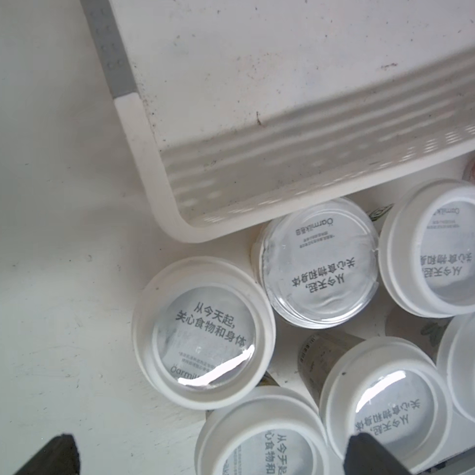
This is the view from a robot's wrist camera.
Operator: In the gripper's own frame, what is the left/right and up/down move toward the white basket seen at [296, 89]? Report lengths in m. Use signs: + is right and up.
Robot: [0.057, 0.087]
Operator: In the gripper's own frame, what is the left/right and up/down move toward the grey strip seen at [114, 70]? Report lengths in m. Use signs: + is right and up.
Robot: [-0.041, 0.094]
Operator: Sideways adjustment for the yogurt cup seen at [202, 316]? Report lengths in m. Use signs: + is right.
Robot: -0.006
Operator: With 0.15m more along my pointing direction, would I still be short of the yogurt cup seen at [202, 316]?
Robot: no
